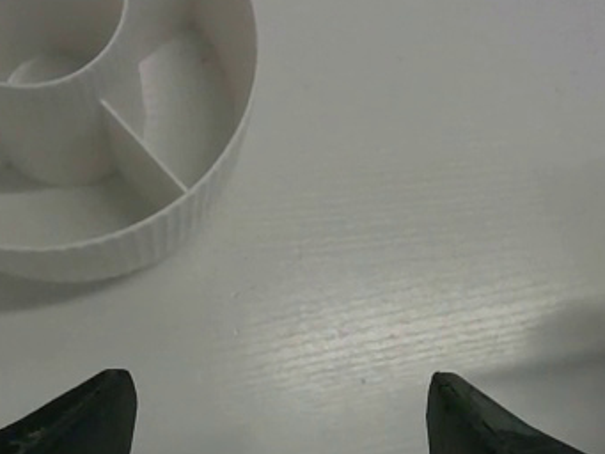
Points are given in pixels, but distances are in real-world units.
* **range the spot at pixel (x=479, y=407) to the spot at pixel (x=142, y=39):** 8.8 inches
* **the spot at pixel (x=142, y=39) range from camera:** 11.4 inches
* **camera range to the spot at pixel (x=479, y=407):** 4.5 inches
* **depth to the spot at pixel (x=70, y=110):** 8.8 inches
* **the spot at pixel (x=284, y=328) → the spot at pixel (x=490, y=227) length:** 4.6 inches
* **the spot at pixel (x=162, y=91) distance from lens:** 12.1 inches
